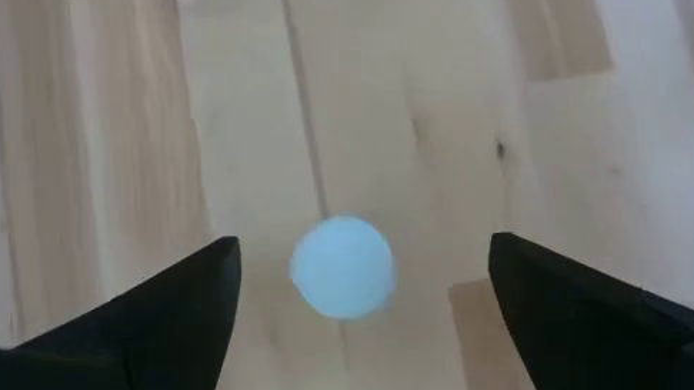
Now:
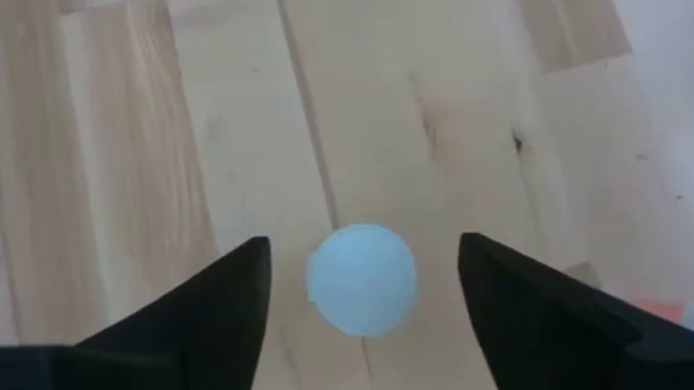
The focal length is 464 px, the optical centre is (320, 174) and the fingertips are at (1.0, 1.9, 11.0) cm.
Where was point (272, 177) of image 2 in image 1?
[265, 167]
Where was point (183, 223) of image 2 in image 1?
[180, 206]
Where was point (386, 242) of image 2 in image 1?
[367, 234]
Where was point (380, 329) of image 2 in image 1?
[359, 313]
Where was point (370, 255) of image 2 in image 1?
[353, 245]
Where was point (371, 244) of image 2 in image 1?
[353, 235]
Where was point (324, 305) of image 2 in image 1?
[307, 289]
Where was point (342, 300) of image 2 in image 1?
[324, 286]
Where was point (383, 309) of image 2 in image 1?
[361, 295]
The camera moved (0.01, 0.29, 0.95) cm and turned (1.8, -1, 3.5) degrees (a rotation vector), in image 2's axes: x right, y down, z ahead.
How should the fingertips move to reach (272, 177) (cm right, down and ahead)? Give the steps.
Same point in image 1: (265, 167)
Lens distortion: small
With the camera's turn undone = (265, 167) rotated by (-1.8, 1, -3.5) degrees = (273, 185)
Shift in y = 185 − 177 = 8 px, too small to triangulate
Estimated depth ≈ 17.7 cm
Right of the camera = (x − centre x) × depth ÷ focal length = (272 − 320) × 17.7 ÷ 464 = -1.8 cm
Down from the camera = (y − centre y) × depth ÷ focal length = (177 − 174) × 17.7 ÷ 464 = 0.1 cm
Offset = (right, down, depth) − fingertips = (-1.8, 0.1, 17.7) − (1.0, 1.9, 11.0) = (-2.8, -1.8, 6.7) cm
Between the fingers? no
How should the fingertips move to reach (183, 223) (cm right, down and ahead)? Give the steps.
Same point in image 1: (180, 206)
Lens distortion: small
With the camera's turn undone = (180, 206) rotated by (-1.8, 1, -3.5) degrees = (191, 229)
Shift in x = 191 − 183 = 8 px, too small to triangulate
Estimated depth ≈ 17.4 cm
Right of the camera = (x − centre x) × depth ÷ focal length = (183 − 320) × 17.4 ÷ 464 = -5.1 cm
Down from the camera = (y − centre y) × depth ÷ focal length = (223 − 174) × 17.4 ÷ 464 = 1.8 cm
Offset = (right, down, depth) − fingertips = (-5.1, 1.8, 17.4) − (1.0, 1.9, 11.0) = (-6.1, -0.1, 6.4) cm
Between the fingers? no
